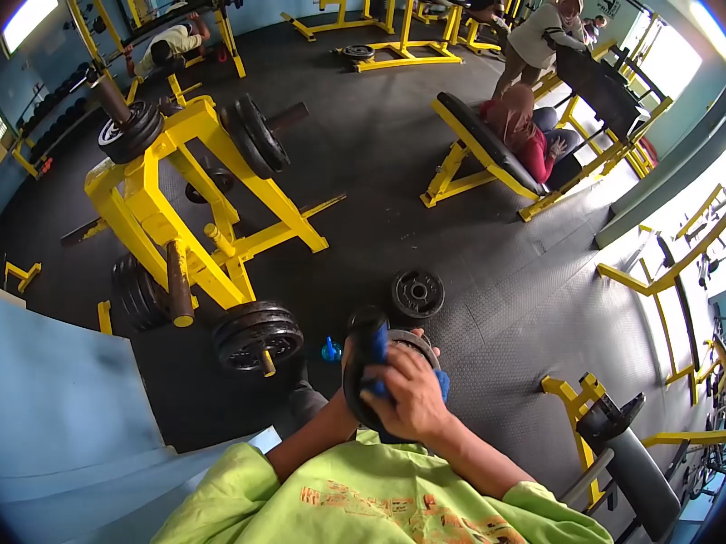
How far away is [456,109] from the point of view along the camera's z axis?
1001 millimetres

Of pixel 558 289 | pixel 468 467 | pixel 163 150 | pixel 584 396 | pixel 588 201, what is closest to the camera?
pixel 468 467

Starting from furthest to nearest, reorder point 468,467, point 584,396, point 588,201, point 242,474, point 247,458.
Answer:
point 588,201 > point 584,396 > point 468,467 > point 247,458 > point 242,474

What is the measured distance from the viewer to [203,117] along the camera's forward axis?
0.483 m

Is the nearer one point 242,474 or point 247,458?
point 242,474

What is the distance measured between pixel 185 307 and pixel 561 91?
2.452m

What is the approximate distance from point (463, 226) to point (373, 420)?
4.441 feet

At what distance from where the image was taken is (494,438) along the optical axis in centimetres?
121.7

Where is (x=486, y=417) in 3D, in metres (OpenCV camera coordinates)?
(0.665, 0.774, 1.241)

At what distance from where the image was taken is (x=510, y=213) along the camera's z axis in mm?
1555

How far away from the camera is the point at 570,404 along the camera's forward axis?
106.6 centimetres

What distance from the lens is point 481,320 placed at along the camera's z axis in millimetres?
1354

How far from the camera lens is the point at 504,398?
1269mm

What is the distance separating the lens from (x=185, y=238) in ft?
1.800

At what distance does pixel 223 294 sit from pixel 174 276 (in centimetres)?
27.6

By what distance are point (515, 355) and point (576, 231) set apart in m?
1.130

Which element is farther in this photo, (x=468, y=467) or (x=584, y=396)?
(x=584, y=396)

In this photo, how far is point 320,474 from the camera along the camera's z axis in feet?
0.826

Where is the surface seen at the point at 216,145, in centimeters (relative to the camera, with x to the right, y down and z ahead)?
(-35.6, -31.1, 56.4)

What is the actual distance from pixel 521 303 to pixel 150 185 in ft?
5.535

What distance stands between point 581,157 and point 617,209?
2.338 feet

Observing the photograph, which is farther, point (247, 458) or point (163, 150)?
point (163, 150)

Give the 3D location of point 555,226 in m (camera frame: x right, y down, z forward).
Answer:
(1.349, -0.322, 1.608)
